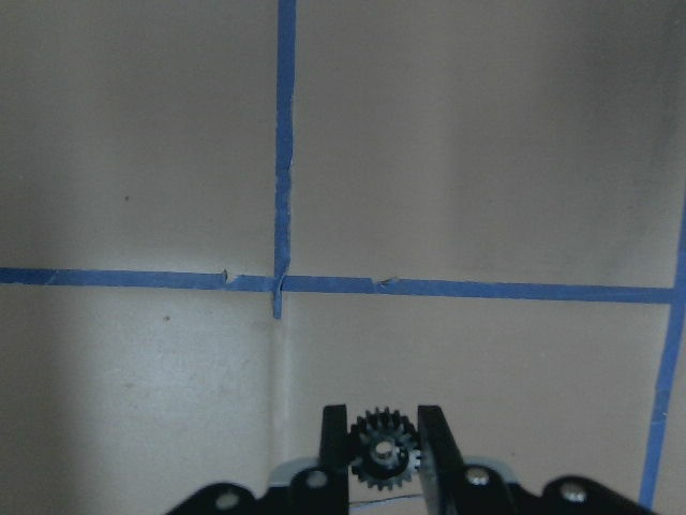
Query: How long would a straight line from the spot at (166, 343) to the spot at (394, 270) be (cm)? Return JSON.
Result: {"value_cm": 15.0}
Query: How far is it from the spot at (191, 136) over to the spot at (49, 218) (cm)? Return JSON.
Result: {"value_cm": 10.0}
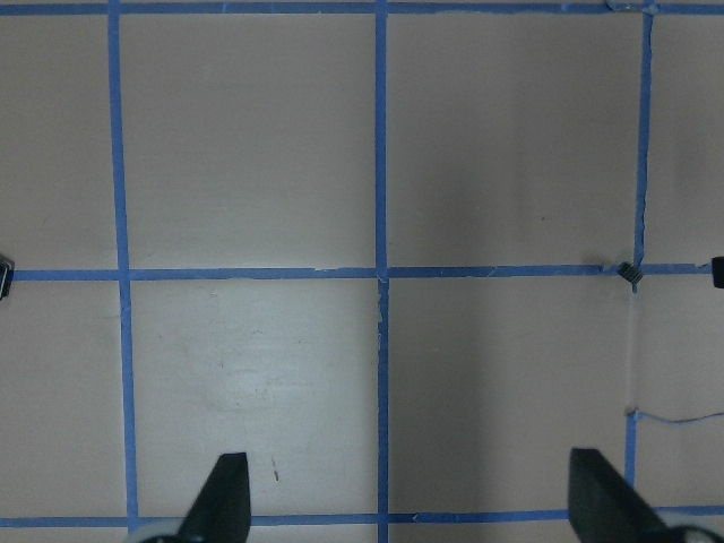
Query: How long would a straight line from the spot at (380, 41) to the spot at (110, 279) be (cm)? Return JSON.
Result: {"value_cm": 33.2}
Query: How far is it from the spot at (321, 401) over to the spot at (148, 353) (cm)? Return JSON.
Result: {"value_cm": 16.9}
